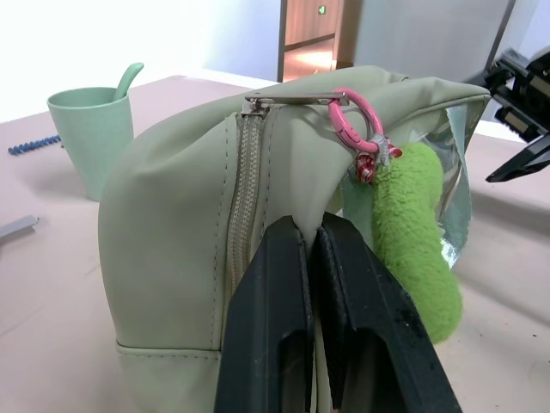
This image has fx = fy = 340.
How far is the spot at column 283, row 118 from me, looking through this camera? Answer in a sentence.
The spot at column 283, row 118 sits 10.5 centimetres from the camera.
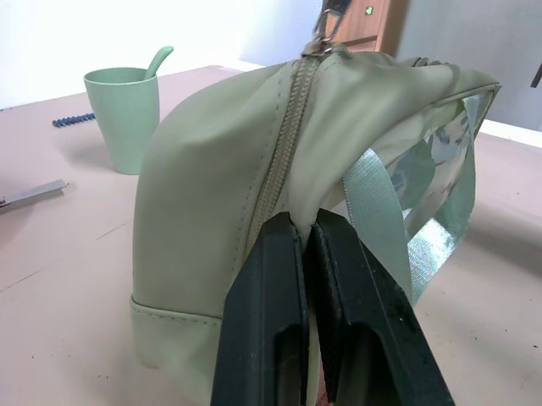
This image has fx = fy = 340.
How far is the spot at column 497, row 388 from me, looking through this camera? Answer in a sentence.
The spot at column 497, row 388 sits 19.5 centimetres from the camera.
